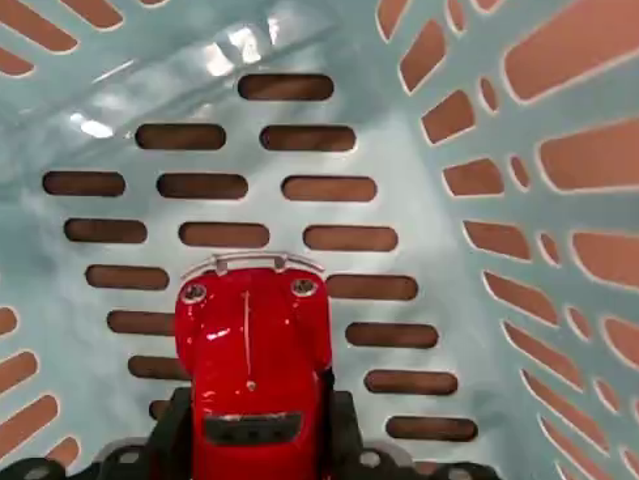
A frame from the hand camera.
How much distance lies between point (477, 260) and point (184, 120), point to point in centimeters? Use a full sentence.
Measured point to point, point (477, 260) and point (184, 120) are 12.7 cm apart.
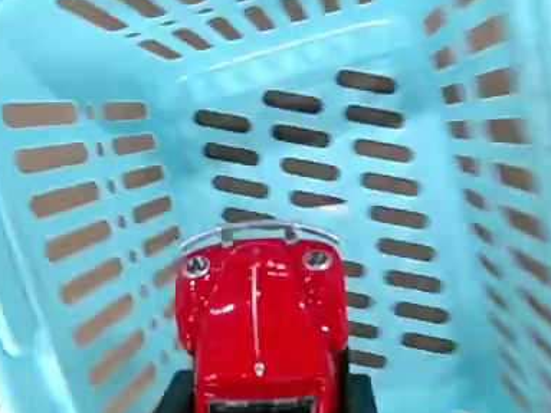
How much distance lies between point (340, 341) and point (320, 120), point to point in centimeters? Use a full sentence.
Measured point to point, point (340, 341) and point (320, 120) are 23.0 cm apart.
